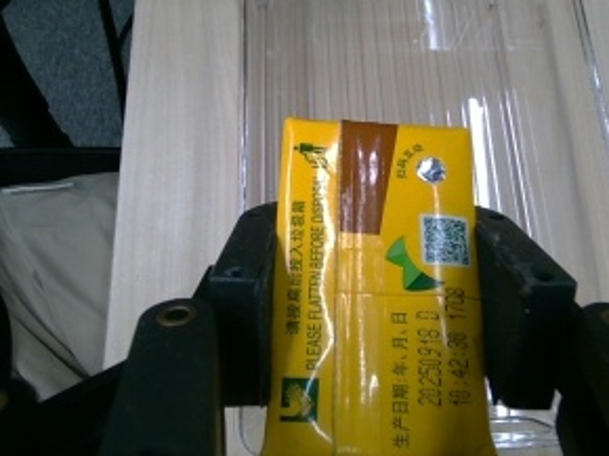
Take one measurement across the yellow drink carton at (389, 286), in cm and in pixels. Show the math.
Real size: about 3.3 cm
Endpoints: (278, 286), (477, 286)
Size in the image = 477 - 278 = 199 px
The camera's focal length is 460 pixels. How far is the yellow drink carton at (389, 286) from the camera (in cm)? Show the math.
Depth = focal length * real size / size in the image = 460 * 3.3 / 199 = 7.6 cm
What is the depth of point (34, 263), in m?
0.321
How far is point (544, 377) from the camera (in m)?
0.068
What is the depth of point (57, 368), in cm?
31.7
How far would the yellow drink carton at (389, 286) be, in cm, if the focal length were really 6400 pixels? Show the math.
Depth = focal length * real size / size in the image = 6400 * 3.3 / 199 = 106.1 cm
